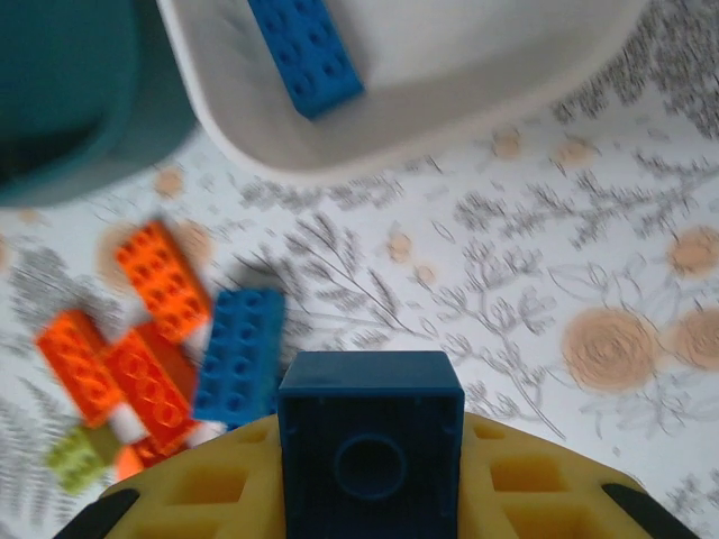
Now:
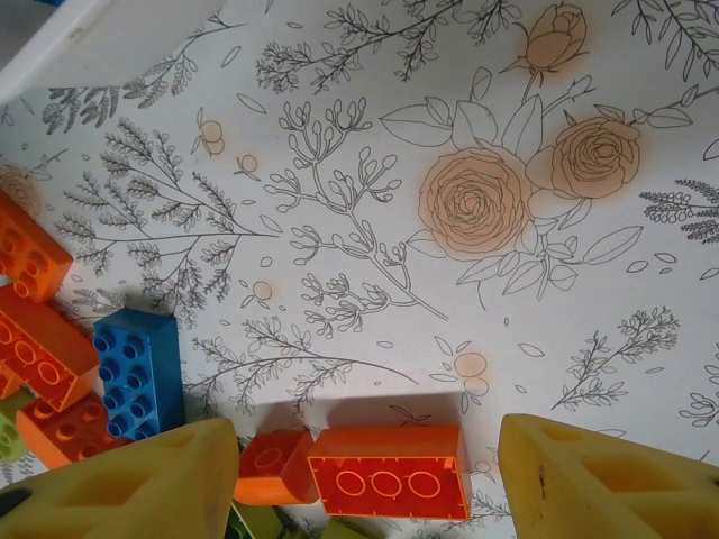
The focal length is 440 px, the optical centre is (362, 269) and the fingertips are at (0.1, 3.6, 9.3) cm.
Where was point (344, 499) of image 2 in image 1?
out of view
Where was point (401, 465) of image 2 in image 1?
out of view
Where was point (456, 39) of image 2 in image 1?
[623, 230]
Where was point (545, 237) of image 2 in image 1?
[663, 390]
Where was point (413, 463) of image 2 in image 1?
out of view
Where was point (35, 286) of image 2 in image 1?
[179, 330]
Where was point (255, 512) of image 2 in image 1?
out of view
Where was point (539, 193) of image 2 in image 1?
[664, 355]
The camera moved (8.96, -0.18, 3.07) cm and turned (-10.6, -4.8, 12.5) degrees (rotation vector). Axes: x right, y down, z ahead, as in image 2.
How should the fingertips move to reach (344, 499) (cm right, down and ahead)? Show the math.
In image 1: out of view, so can't triangulate
Estimated depth: about 18.9 cm
Right of the camera = (x - centre x) * depth / focal length = (344 - 362) * 18.9 / 440 = -0.8 cm
Down from the camera = (y - centre y) * depth / focal length = (499 - 269) * 18.9 / 440 = 9.9 cm
From the fingertips = (right, down, depth) - fingertips = (-0.8, 9.9, 18.9) - (0.1, 3.6, 9.3) = (-0.9, 6.3, 9.6) cm
Between the fingers? no
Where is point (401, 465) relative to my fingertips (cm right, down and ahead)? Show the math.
In image 1: out of view, so can't triangulate
Estimated depth: about 17.6 cm
Right of the camera = (x - centre x) * depth / focal length = (401 - 362) * 17.6 / 440 = 1.6 cm
Down from the camera = (y - centre y) * depth / focal length = (465 - 269) * 17.6 / 440 = 7.8 cm
From the fingertips = (right, down, depth) - fingertips = (1.6, 7.8, 17.6) - (0.1, 3.6, 9.3) = (1.5, 4.2, 8.3) cm
Between the fingers? no
